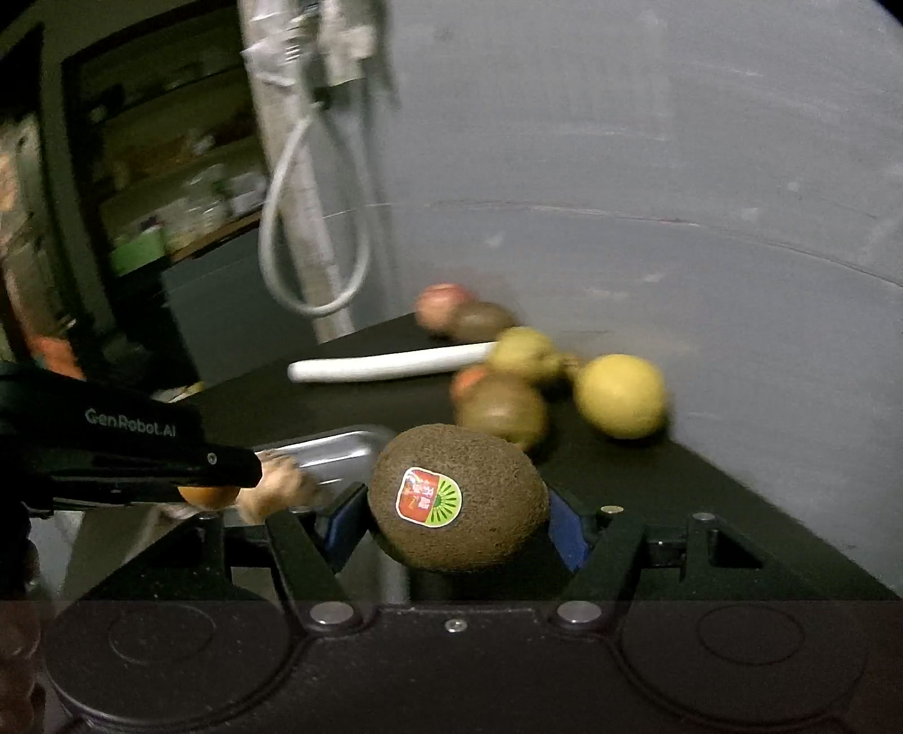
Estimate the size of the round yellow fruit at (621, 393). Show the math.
True span: about 5.4 cm
Edges: (621, 354), (621, 438)
Apparent span = 438 - 354 = 84 px
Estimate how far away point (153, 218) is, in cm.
146.7
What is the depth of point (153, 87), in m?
1.199
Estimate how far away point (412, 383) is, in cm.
39.0
